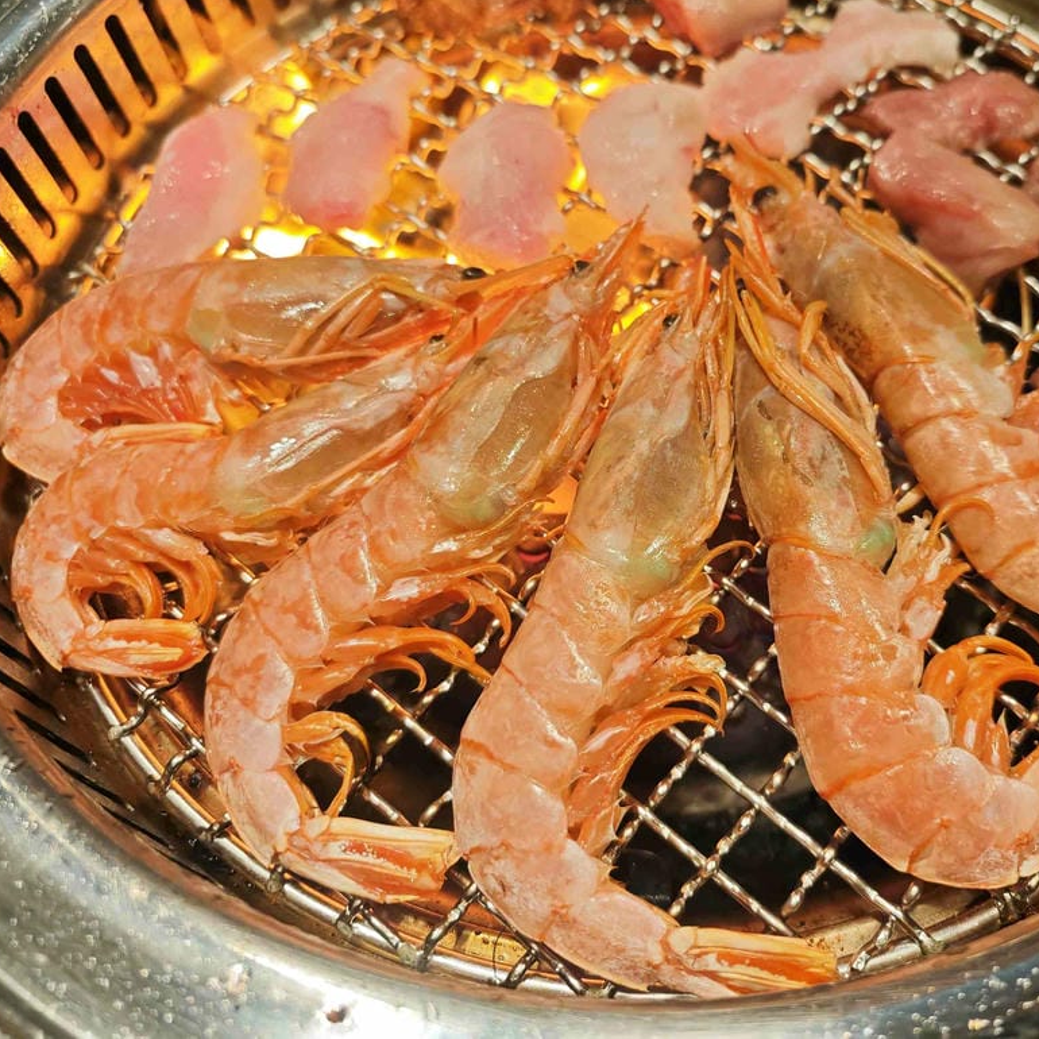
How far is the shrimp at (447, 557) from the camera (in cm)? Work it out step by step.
Edges: (625, 227), (409, 900)
True size ≈ 13.9 cm
Size in pixels = √((625 − 409)² + (900 − 227)²) = 707 px
Focal length ≈ 1070 px
Distance from the camera = focal length × true size / size in pixels = 1070 × 13.9 / 707 = 21.0 cm
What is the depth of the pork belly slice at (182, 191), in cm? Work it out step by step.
Edges: (234, 106), (169, 266)
True size ≈ 4.4 cm
Size in pixels = √((234 − 169)² + (266 − 106)²) = 173 px
Distance from the camera = focal length × true size / size in pixels = 1070 × 4.4 / 173 = 27.2 cm
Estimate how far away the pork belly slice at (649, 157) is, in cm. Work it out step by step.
Edges: (653, 81), (653, 245)
True size ≈ 4.2 cm
Size in pixels = 245 − 81 = 164 px
Distance from the camera = focal length × true size / size in pixels = 1070 × 4.2 / 164 = 27.4 cm
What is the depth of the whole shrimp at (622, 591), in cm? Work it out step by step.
Edges: (698, 271), (808, 983)
True size ≈ 13.6 cm
Size in pixels = √((808 − 698)² + (983 − 271)²) = 720 px
Distance from the camera = focal length × true size / size in pixels = 1070 × 13.6 / 720 = 20.2 cm
